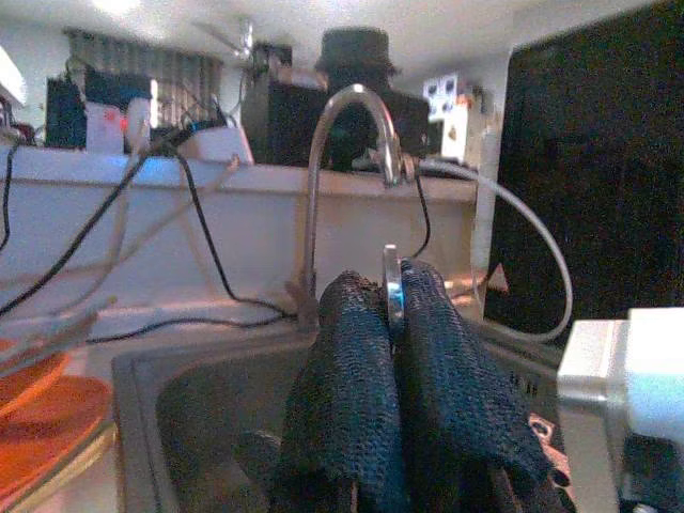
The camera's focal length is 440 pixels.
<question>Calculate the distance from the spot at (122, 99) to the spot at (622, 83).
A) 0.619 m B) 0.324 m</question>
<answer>A</answer>
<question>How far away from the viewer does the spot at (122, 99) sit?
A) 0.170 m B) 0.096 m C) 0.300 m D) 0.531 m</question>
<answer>D</answer>
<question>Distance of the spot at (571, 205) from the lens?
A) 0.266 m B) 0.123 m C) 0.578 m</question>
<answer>C</answer>
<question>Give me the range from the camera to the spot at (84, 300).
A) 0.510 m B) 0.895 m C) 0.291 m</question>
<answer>A</answer>
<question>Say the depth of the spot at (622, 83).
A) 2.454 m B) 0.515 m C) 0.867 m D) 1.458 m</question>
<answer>B</answer>
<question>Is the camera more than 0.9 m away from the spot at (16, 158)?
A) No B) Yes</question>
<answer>A</answer>
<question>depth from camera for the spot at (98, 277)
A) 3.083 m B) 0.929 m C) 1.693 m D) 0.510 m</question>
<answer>D</answer>
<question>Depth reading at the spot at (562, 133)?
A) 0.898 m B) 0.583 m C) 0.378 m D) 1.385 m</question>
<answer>B</answer>
